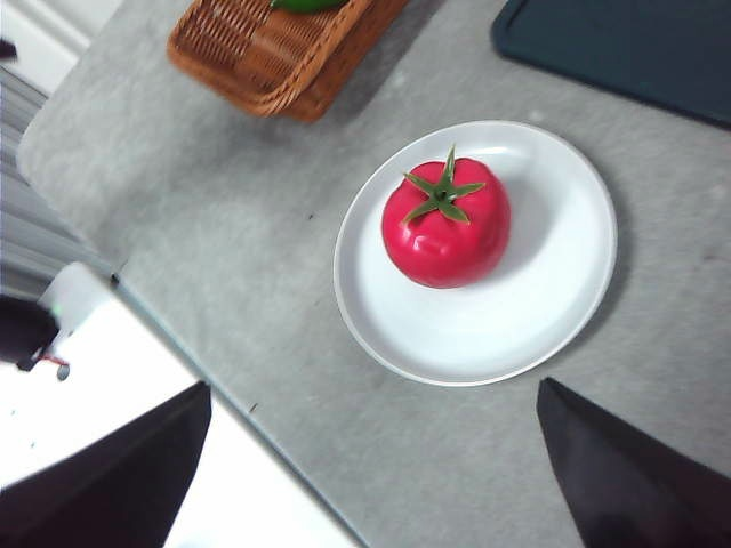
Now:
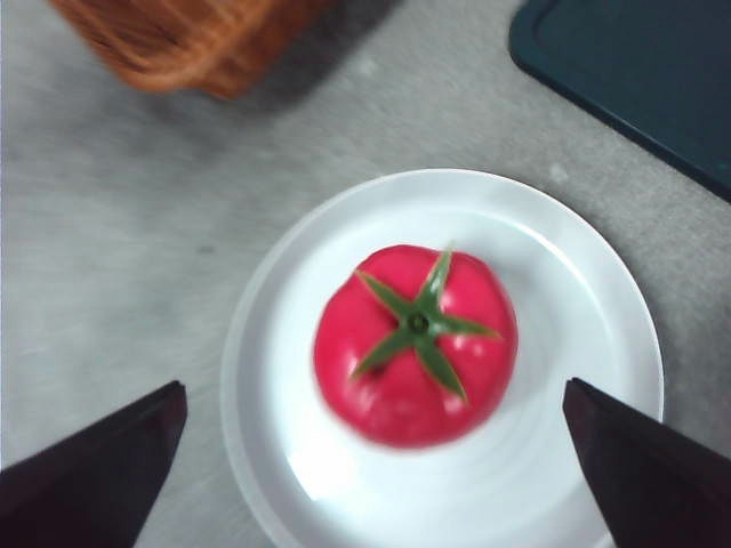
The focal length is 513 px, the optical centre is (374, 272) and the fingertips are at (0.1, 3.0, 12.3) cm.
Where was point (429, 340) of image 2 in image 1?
[447, 202]
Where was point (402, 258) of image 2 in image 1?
[429, 165]
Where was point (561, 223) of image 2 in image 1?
[538, 143]
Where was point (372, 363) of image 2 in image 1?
[413, 216]
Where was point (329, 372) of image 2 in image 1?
[392, 234]
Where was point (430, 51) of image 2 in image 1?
[440, 61]
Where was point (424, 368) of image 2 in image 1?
[445, 215]
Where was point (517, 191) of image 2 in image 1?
[505, 128]
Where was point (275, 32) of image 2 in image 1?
[335, 67]
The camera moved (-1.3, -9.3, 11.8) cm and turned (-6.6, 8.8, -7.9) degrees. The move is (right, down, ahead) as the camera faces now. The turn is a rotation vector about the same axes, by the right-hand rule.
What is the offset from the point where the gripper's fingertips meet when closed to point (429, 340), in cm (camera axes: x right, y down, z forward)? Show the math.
In image 1: (447, 202)
Lens distortion: small
Without the rotation = (447, 202) rotated by (6.6, -8.8, 7.9) degrees = (382, 147)
Shift in y = 147 - 340 = -193 px
Pixels from centre = 147 - 272 = -125 px
Depth = (focal length * move down - pixels from centre * move ahead) / shift = (513 * (-9.3) - (-125) * 11.8) / (-193) = (-4770.9 - (-1475)) / (-193) = -3295.9 / (-193) = 17.1 cm
Right of the camera = (x - centre x) * depth / focal length = (429 - 374) * 17.1 / 513 = 1.8 cm
Down from the camera = (y - centre y) * depth / focal length = (340 - 272) * 17.1 / 513 = 2.3 cm
From the fingertips = (right, down, depth) - fingertips = (1.8, 2.3, 17.1) - (0.1, 3.0, 12.3) = (1.7, -0.7, 4.8) cm
Between the fingers? no
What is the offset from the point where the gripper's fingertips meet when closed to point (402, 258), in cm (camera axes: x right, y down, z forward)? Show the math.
In image 1: (429, 165)
Lens distortion: small
Without the rotation = (429, 165) rotated by (6.6, -8.8, 7.9) degrees = (369, 106)
Shift in y = 106 - 258 = -152 px
Pixels from centre = 106 - 272 = -166 px
Depth = (focal length * move down - pixels from centre * move ahead) / shift = (513 * (-9.3) - (-166) * 11.8) / (-152) = (-4770.9 - (-1958.8)) / (-152) = -2812.1 / (-152) = 18.5 cm
Right of the camera = (x - centre x) * depth / focal length = (402 - 374) * 18.5 / 513 = 1.0 cm
Down from the camera = (y - centre y) * depth / focal length = (258 - 272) * 18.5 / 513 = -0.5 cm
From the fingertips = (right, down, depth) - fingertips = (1.0, -0.5, 18.5) - (0.1, 3.0, 12.3) = (0.9, -3.5, 6.2) cm
Between the fingers? no
